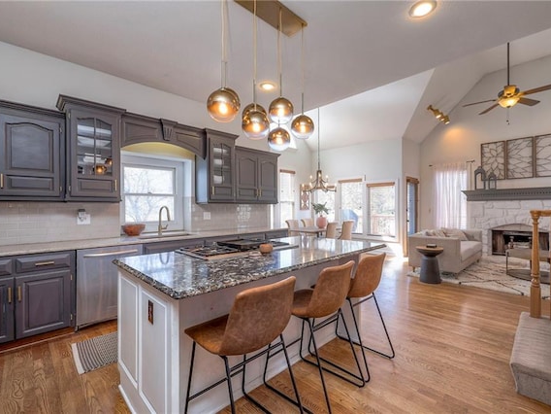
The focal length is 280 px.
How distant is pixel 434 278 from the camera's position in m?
4.48

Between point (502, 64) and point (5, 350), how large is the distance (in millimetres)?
9936

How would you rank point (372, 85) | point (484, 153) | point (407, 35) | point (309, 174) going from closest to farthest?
point (407, 35) → point (372, 85) → point (484, 153) → point (309, 174)

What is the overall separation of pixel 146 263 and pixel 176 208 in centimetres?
272

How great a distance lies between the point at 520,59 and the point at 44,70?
902 centimetres

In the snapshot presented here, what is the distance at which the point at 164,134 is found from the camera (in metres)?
3.79

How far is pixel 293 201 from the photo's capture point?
27.1ft

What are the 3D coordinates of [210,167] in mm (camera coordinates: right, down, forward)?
(-963, -594, 4219)

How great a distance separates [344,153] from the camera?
820 cm

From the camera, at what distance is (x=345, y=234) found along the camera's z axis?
6.21 m

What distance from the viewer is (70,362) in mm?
2367

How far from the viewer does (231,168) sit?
450cm

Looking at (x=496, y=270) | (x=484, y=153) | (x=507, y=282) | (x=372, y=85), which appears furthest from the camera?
(x=484, y=153)

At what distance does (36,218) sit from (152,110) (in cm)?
191

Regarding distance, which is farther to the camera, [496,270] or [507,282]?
[496,270]

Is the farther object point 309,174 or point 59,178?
point 309,174

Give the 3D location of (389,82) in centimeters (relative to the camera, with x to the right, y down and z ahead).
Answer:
(152, -165, 358)

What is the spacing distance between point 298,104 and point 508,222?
5.92m

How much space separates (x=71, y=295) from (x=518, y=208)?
859 cm

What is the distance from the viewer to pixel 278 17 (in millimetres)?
2352

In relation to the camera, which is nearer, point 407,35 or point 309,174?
point 407,35

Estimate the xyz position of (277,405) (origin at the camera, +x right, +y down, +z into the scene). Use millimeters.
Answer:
(20, 1307, 1820)

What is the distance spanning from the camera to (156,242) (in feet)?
11.1
